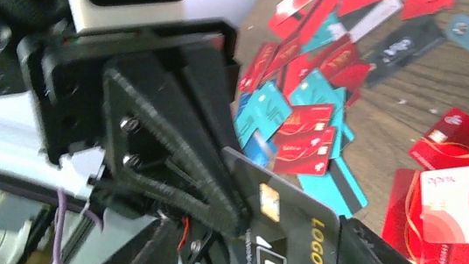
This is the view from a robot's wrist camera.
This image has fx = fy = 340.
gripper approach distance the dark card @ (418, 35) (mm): 272
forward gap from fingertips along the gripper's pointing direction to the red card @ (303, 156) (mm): 256
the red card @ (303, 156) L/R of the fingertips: right
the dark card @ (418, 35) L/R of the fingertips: right
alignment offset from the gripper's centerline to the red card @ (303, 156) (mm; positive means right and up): 54, -133
